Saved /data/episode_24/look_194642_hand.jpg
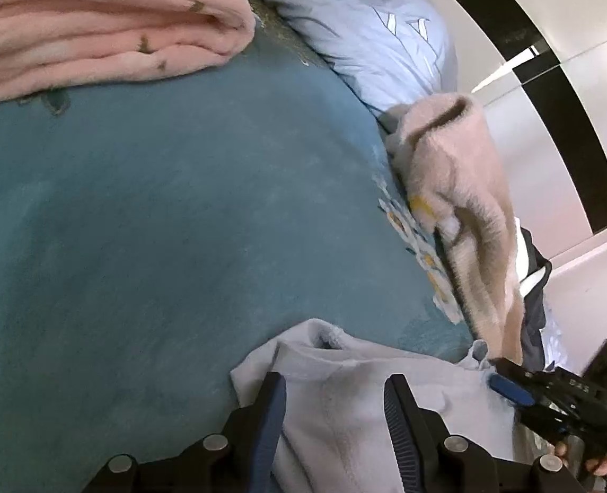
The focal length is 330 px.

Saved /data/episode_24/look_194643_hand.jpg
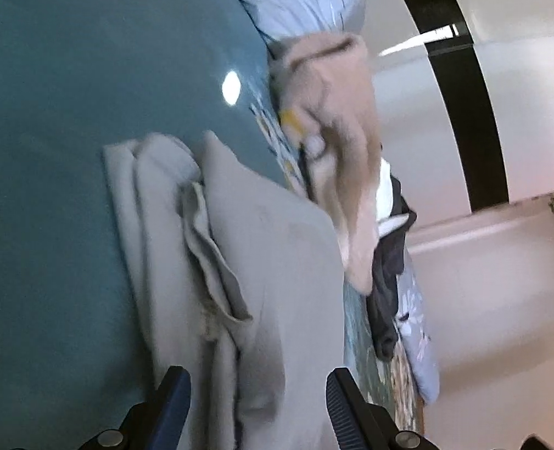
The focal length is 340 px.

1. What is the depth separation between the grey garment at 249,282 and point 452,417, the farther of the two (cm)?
183.1cm
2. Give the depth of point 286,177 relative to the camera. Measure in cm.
39.7cm
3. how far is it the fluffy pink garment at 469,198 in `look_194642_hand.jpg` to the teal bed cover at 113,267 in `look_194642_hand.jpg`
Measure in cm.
35.0cm
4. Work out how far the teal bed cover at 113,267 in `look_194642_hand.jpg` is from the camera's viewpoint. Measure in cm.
10.0cm
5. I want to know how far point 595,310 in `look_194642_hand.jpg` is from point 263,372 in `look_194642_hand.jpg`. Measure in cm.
289.1cm
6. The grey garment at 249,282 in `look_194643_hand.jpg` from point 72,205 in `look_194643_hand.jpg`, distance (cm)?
8.6cm
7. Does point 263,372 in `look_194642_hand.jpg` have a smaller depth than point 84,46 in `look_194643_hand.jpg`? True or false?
True
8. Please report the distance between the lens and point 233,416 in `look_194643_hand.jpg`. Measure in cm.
11.9cm
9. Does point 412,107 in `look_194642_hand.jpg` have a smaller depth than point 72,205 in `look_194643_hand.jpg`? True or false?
False
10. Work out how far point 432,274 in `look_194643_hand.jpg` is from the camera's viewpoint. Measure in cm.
233.3cm
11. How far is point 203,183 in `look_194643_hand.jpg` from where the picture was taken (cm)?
17.2cm
